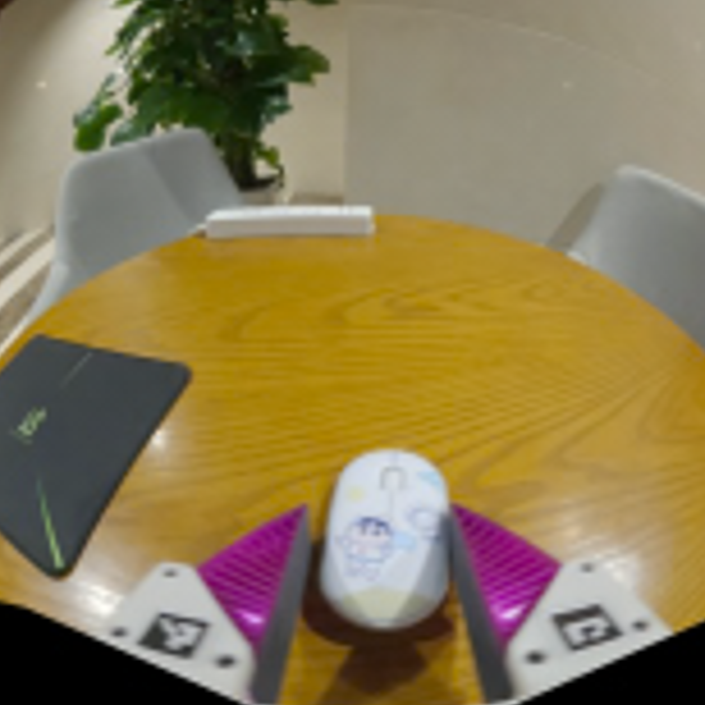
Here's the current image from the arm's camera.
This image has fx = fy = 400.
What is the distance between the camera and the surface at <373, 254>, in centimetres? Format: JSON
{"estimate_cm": 47.7}
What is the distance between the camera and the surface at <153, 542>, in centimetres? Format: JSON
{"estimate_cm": 18.7}
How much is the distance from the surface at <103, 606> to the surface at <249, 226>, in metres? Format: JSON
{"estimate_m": 0.488}
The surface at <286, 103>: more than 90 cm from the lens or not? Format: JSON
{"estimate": true}
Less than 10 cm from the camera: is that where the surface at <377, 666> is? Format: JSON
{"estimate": false}
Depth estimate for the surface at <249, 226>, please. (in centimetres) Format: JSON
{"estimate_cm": 52.5}
